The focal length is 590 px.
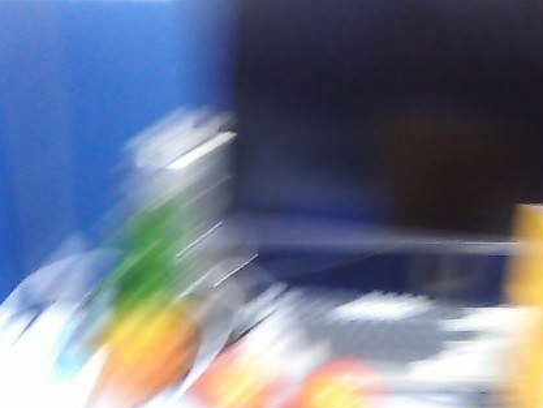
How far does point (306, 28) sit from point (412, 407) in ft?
1.331

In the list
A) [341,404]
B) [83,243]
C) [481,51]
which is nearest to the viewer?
[341,404]

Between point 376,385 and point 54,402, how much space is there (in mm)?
330

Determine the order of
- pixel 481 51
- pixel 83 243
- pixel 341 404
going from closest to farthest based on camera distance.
pixel 341 404
pixel 481 51
pixel 83 243

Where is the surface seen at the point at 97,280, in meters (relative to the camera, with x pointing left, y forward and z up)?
(0.190, 0.649, -0.084)

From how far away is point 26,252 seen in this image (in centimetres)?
64.3

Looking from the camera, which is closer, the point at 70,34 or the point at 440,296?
the point at 70,34

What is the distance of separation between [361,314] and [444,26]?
1.170ft

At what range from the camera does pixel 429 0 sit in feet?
1.841

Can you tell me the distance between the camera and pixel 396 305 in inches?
30.06

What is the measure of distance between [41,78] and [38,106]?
28 mm

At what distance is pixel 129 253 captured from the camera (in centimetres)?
58.8

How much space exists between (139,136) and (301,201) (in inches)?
7.99

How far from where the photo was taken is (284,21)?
569 millimetres

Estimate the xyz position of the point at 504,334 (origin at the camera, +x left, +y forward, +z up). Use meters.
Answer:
(-0.284, 0.717, -0.159)

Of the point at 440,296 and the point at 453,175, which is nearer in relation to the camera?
the point at 453,175

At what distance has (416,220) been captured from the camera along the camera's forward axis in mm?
642

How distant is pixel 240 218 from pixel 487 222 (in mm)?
270

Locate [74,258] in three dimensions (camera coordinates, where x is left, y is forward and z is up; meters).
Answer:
(0.221, 0.669, -0.062)

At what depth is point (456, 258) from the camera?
76.5 cm

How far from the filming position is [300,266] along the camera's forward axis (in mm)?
804

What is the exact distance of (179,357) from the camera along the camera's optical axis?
0.585m

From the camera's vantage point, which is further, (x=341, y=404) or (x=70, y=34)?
(x=70, y=34)
